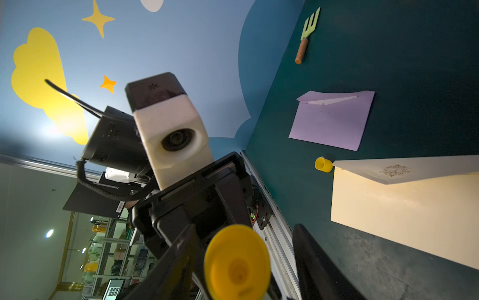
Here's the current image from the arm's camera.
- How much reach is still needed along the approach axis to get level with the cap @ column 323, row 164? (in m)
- 0.241 m
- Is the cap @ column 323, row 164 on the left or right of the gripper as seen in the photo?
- right
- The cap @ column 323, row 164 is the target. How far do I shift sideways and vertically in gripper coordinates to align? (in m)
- right 0.173 m / down 0.116 m
